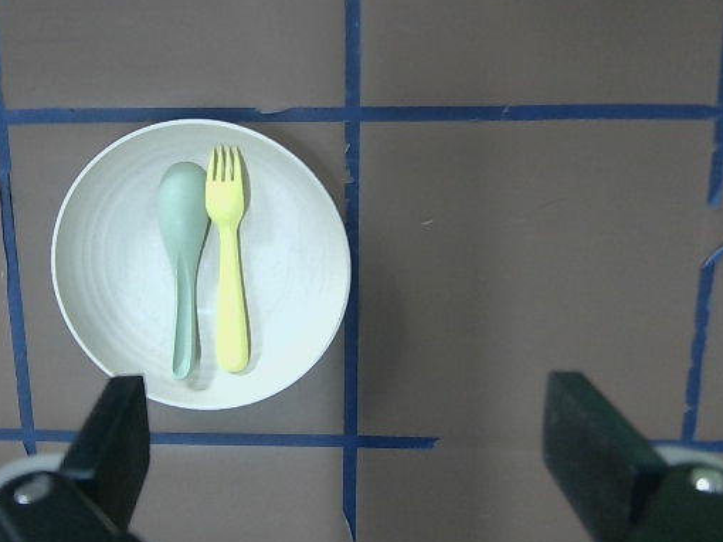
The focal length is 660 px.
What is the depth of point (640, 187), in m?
0.438
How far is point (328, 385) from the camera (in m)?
0.477
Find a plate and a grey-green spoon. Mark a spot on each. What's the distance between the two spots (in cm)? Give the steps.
Plate: pixel (112, 285), depth ≈ 46.3 cm
Grey-green spoon: pixel (182, 207), depth ≈ 43.7 cm
Offset in the image plane ≈ 7.5 cm
Depth offset = 46.3 - 43.7 = 2.6 cm
Straight-line distance = sqrt(offset in the image plane^2 + depth offset^2) = sqrt(7.5^2 + 2.6^2) = 7.9 cm
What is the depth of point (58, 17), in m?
0.434
